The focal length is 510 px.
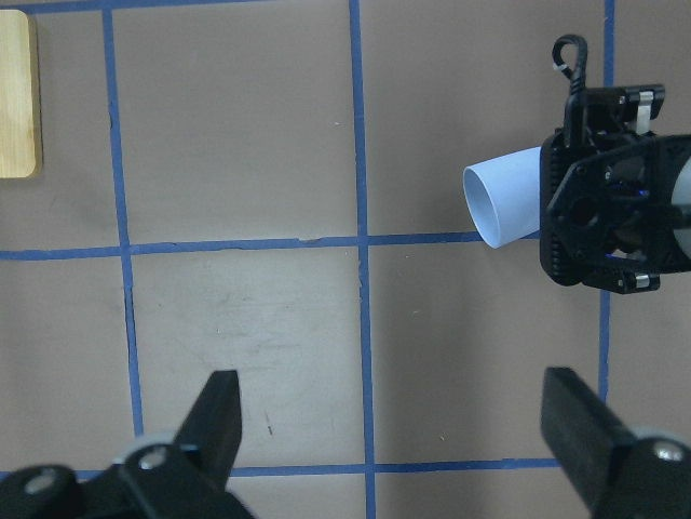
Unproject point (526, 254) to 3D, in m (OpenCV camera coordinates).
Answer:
(0.172, -0.004, 0.504)

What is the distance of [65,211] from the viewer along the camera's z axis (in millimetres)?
506

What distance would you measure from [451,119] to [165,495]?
46.0cm

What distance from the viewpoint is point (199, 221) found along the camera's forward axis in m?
0.505

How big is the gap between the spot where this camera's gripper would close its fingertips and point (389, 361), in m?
0.364

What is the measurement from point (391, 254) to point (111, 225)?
282 mm

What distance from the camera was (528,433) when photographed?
1.713 ft

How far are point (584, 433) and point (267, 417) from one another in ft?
1.478

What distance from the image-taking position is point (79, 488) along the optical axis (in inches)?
3.87

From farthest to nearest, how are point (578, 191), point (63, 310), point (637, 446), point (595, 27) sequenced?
point (63, 310) > point (595, 27) > point (578, 191) > point (637, 446)

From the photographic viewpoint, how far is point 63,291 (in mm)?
514

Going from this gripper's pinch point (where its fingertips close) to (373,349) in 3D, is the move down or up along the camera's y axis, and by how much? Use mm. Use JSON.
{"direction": "down", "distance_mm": 55}

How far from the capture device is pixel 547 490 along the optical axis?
52.8cm

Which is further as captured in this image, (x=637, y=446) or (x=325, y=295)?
(x=325, y=295)

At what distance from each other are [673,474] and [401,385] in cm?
43.7

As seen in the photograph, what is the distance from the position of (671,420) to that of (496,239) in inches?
10.91

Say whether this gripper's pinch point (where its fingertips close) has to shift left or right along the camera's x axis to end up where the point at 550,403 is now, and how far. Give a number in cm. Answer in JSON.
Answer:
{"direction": "right", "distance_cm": 4.2}

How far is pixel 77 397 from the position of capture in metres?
0.525

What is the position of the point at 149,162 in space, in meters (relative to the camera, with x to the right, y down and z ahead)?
(-0.203, -0.094, 0.500)

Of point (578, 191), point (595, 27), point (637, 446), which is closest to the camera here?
point (637, 446)

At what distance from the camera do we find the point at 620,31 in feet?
1.579

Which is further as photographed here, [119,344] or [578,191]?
[119,344]

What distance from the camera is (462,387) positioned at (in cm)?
51.8

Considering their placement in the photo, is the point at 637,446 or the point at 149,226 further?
the point at 149,226

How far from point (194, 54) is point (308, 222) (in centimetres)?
19.5

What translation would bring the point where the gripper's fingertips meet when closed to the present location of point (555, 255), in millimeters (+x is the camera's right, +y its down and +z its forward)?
(102, -40, 126)

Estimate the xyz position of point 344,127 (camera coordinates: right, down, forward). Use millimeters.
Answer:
(-9, -128, 494)
